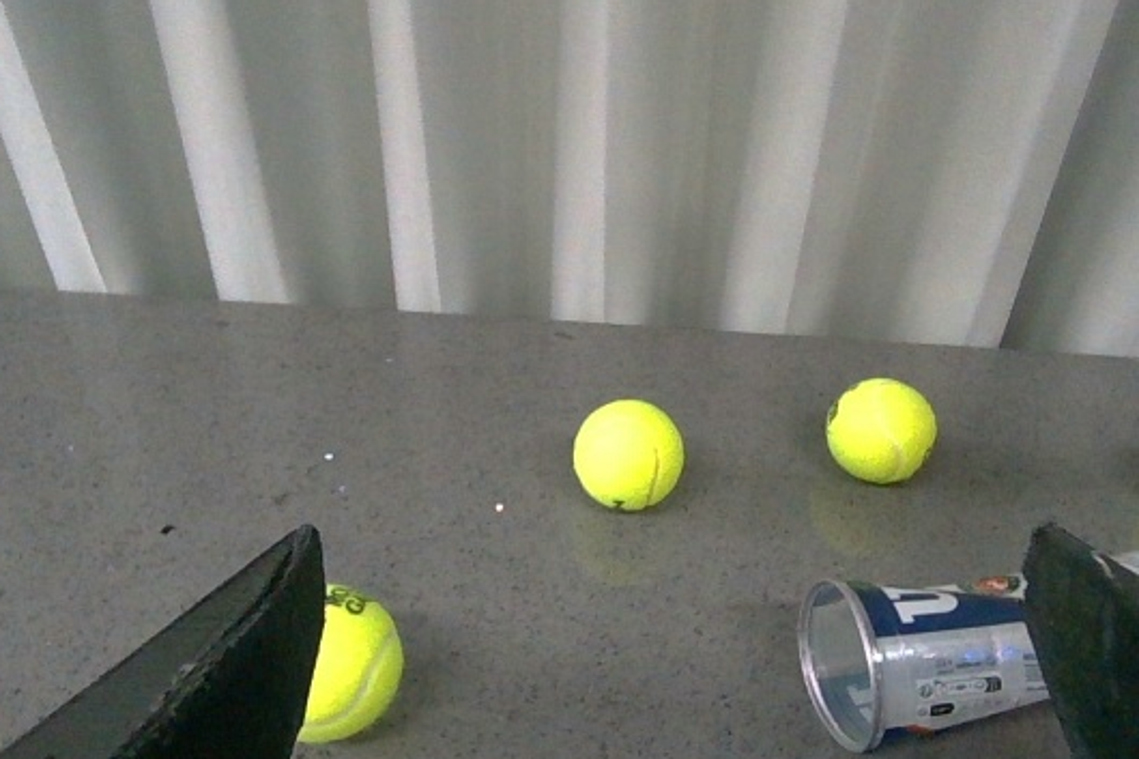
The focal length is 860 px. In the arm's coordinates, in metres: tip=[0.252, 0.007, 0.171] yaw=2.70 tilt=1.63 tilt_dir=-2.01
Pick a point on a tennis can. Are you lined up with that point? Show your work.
Tennis can: pixel (942, 648)
Spot straight below the gripper: below the image
Error right in the image ≈ 0.150 m
Error up in the image ≈ 0.196 m
Image right, in the arm's axes = (cos(yaw), sin(yaw)) = (cos(2.70), sin(2.70)) = (-0.904, 0.427)
Image up, in the arm's axes = (-sin(yaw), cos(yaw)) = (-0.427, -0.904)
Move = error right × image right + error up × image up = 0.150 × (-0.904, 0.427) + 0.196 × (-0.427, -0.904) = (-0.219, -0.113) m
Target = tip + move = (0.252, 0.007) + (-0.219, -0.113) = (0.033, -0.106) m
Distance to move = √((-0.219)² + (-0.113)²) = 0.246 m
Lined up (within 0.02 m)? 0.246 ≥ 0.02, so no
